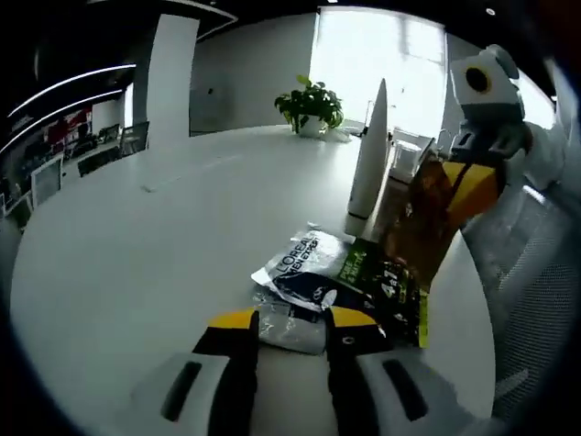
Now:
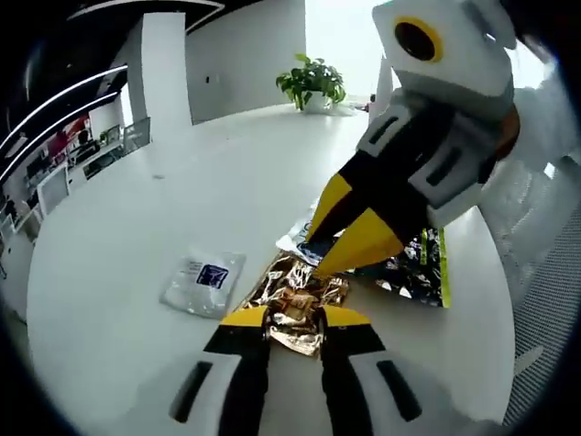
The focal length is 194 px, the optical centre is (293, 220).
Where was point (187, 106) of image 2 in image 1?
[187, 115]
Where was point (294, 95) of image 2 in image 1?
[291, 118]
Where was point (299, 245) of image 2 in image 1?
[275, 279]
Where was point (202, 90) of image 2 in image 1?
[203, 101]
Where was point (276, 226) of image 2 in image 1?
[257, 255]
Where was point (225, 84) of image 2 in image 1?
[227, 99]
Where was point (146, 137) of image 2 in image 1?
[142, 142]
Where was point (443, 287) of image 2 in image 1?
[420, 326]
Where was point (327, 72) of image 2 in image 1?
[326, 97]
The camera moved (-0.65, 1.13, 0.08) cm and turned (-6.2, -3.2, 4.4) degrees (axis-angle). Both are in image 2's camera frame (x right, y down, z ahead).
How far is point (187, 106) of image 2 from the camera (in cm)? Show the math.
In image 1: (187, 115)
Lens distortion: too large to triangulate
Depth ≈ 221.3 cm
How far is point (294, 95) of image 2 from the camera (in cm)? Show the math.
In image 1: (291, 118)
Lens distortion: too large to triangulate
Depth ≈ 87.2 cm
